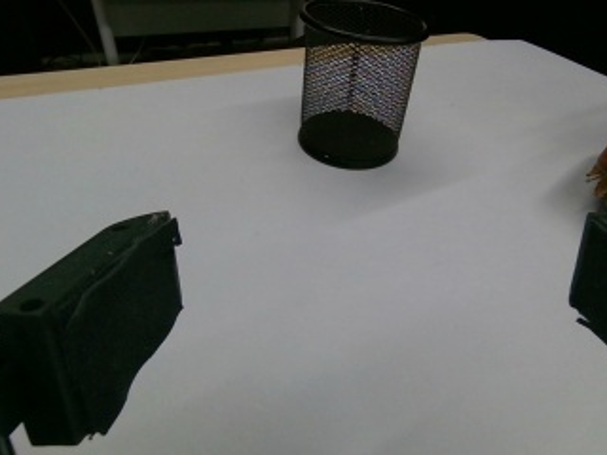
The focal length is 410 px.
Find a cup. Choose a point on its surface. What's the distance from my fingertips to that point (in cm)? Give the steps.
Where the fingertips would meet: at (385, 234), depth ≈ 11.2 cm
Cup: at (374, 67), depth ≈ 26.5 cm
Ahead = object depth - fingertip depth = 26.5 - 11.2 = 15.3 cm
Right of the fingertips ≈ 0.7 cm
Down from the fingertips ≈ -10.5 cm
Straight-line distance = sqrt(ahead^2 + right^2 + down^2) = sqrt(15.3^2 + 0.7^2 + (-10.5)^2) = 18.6 cm
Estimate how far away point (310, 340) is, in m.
0.202
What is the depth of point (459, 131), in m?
0.386
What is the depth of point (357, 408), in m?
0.180
